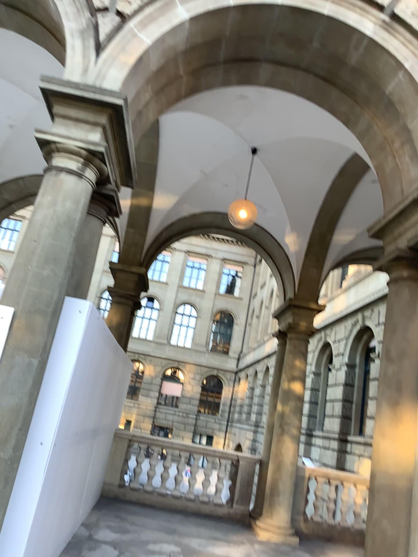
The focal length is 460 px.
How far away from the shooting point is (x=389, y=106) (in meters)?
4.14

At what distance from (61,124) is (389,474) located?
3.61 m

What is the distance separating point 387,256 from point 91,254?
2650 mm

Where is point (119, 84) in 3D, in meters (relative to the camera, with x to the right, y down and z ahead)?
(-0.67, -1.43, 3.52)

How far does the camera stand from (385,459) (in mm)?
3615

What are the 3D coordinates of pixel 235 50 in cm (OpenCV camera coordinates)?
(25, -205, 427)

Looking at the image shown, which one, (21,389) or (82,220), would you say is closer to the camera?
(21,389)

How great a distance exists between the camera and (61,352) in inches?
126

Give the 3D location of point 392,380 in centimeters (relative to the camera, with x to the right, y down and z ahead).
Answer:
(149, 88, 376)

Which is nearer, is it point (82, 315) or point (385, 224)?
point (82, 315)

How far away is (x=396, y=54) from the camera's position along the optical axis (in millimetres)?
3787

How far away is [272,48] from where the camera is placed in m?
4.27

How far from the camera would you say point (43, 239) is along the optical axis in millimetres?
3111

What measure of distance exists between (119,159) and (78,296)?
117 cm

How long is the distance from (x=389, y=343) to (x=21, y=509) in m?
3.03

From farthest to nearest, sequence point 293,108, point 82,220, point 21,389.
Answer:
point 293,108, point 82,220, point 21,389

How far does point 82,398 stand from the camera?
3.97 metres

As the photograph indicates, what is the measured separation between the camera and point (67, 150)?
3.30 metres

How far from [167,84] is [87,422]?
3.31m

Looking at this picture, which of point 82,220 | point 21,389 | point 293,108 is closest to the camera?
point 21,389

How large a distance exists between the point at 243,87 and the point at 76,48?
1860mm

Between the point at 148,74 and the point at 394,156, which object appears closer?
the point at 148,74

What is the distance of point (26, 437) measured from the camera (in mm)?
3059
